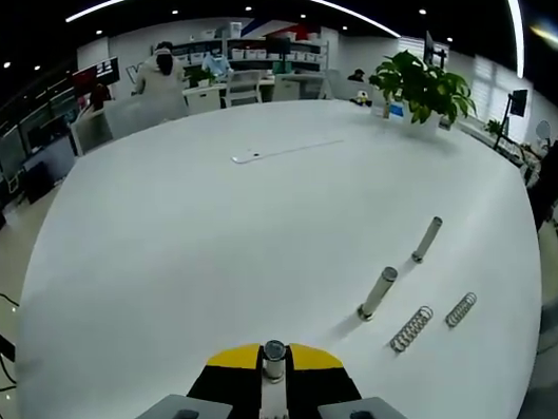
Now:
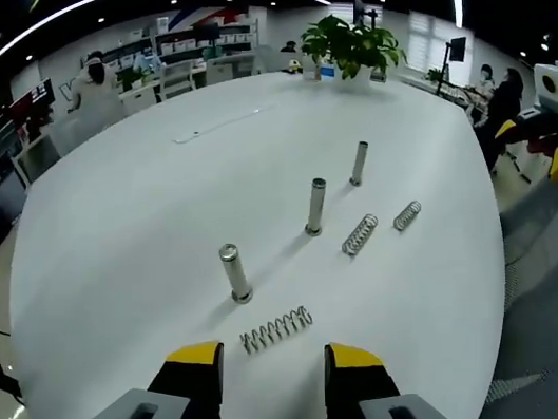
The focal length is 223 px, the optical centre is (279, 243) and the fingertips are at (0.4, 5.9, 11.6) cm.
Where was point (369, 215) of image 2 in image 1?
[426, 308]
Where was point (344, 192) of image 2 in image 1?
[405, 269]
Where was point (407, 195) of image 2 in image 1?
[464, 282]
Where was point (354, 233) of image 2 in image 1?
[407, 327]
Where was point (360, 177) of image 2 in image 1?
[423, 254]
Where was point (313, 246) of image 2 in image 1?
[361, 332]
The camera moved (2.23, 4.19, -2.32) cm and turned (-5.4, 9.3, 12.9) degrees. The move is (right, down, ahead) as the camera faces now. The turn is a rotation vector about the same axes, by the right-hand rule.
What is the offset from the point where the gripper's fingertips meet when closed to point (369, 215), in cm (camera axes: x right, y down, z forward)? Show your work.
In image 1: (426, 308)
Lens distortion: too large to triangulate
Depth by eye: about 21.5 cm
Right of the camera: about 9.3 cm
Down from the camera: about -2.8 cm
From the fingertips = (right, down, depth) - fingertips = (9.3, -2.8, 21.5) - (0.4, 5.9, 11.6) = (8.9, -8.7, 9.9) cm
Is that point where the fingertips would close? no
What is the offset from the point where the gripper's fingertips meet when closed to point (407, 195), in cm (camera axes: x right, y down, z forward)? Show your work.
In image 1: (464, 282)
Lens distortion: too large to triangulate
Depth by eye: about 25.8 cm
Right of the camera: about 17.2 cm
Down from the camera: about -6.3 cm
From the fingertips = (right, down, depth) - fingertips = (17.2, -6.3, 25.8) - (0.4, 5.9, 11.6) = (16.8, -12.2, 14.2) cm
Is that point where the fingertips would close? no
